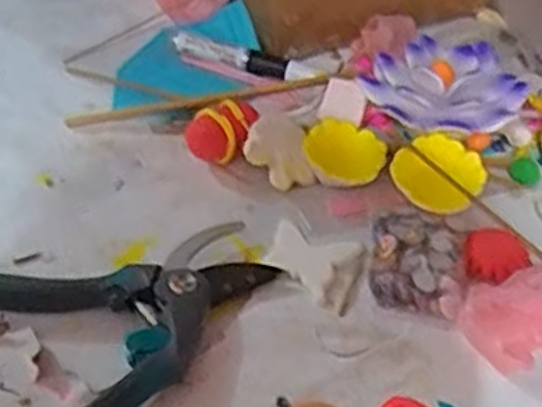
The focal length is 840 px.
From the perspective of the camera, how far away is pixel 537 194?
1.817 feet

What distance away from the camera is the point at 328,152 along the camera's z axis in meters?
0.56

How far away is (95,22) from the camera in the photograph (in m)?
0.68

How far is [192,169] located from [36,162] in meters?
0.11

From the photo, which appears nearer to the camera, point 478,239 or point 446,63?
point 478,239

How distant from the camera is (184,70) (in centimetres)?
66.4

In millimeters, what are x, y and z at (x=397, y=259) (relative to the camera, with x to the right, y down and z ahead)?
(75, 33, 499)

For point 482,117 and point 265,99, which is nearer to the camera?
point 482,117

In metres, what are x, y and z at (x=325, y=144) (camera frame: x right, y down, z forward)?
(0.036, -0.040, 0.565)

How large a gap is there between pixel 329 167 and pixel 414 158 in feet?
0.18

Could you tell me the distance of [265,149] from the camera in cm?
55.3

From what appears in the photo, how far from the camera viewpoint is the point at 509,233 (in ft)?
1.73

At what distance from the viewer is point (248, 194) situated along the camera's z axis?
56.5 cm

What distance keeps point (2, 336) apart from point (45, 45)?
0.29m

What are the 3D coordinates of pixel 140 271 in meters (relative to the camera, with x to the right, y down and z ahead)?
(-0.075, 0.039, 0.483)

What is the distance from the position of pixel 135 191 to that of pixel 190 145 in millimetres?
52

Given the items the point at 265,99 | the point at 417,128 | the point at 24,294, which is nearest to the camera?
the point at 24,294

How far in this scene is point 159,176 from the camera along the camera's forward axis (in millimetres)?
570

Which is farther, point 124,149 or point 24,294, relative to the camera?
point 124,149

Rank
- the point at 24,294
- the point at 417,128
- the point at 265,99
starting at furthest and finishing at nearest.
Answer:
the point at 265,99 > the point at 417,128 > the point at 24,294

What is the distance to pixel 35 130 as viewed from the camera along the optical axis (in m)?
0.60

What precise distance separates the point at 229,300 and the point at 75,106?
0.741ft

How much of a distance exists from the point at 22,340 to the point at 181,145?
0.617 ft
